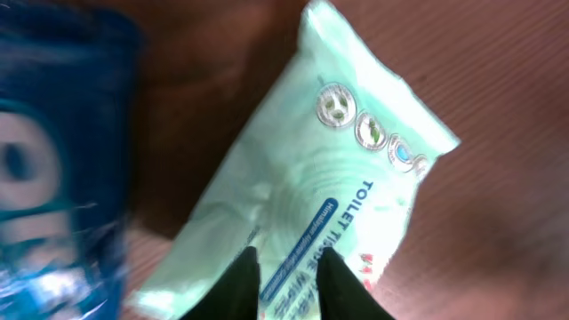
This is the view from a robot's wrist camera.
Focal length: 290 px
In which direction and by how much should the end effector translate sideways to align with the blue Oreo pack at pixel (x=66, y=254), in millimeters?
left: 74
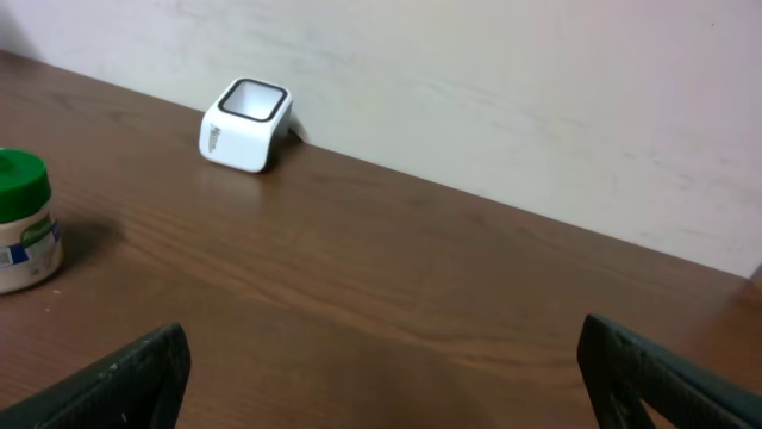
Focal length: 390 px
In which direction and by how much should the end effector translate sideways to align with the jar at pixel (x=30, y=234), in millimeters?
left: 234
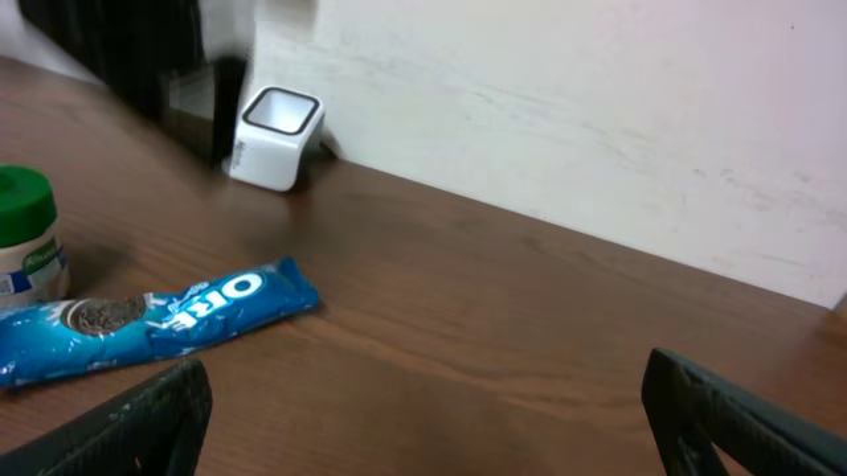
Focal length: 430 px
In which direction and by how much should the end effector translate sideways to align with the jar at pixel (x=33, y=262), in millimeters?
left: 234
